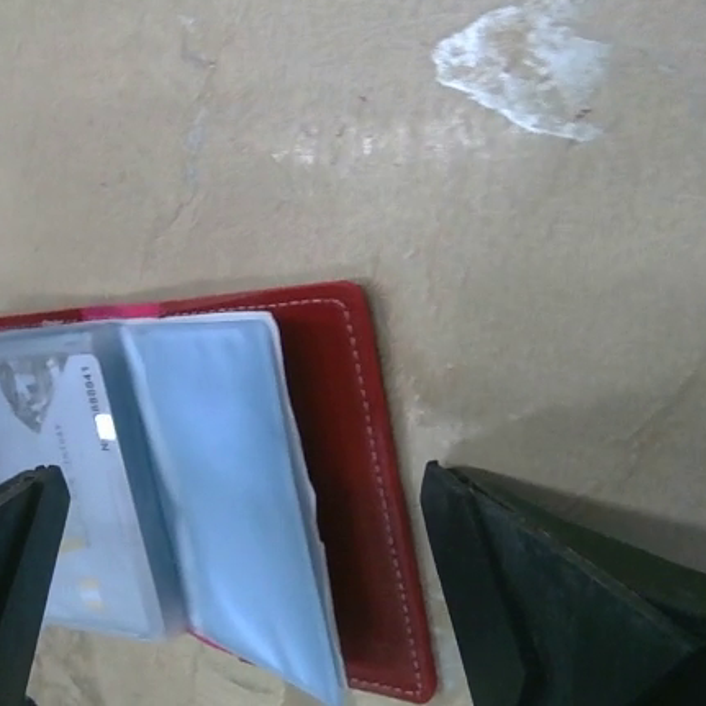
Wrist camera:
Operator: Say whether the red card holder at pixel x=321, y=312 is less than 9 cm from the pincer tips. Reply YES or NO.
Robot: YES.
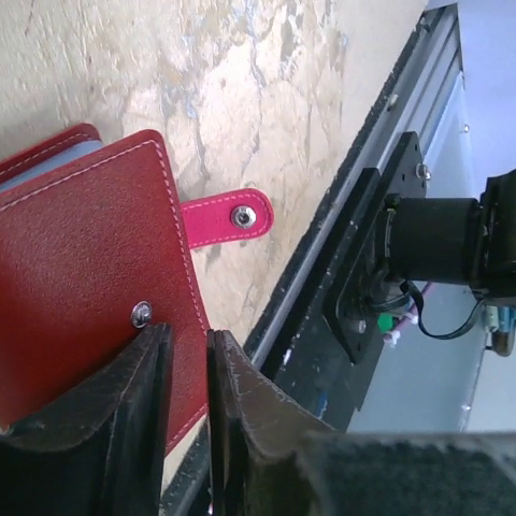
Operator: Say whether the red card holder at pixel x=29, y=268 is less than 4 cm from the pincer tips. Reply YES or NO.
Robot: NO.
